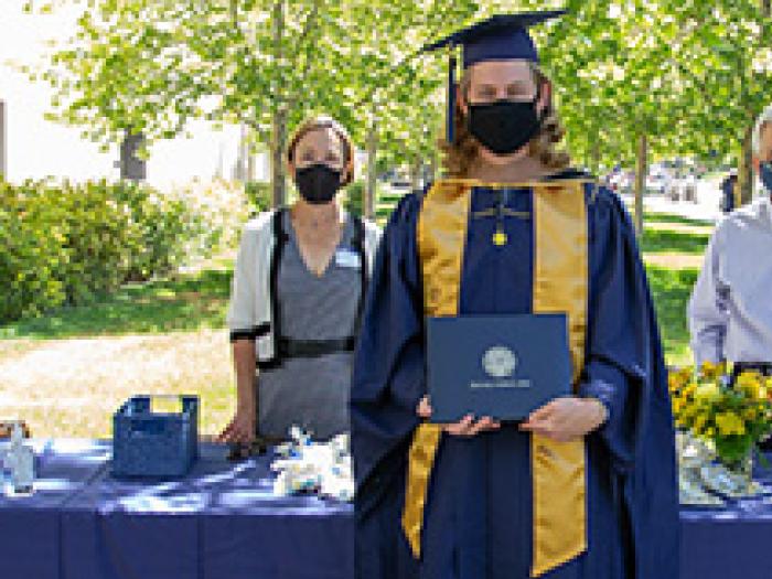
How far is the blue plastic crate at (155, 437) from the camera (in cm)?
369.3
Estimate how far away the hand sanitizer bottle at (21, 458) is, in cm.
352.7
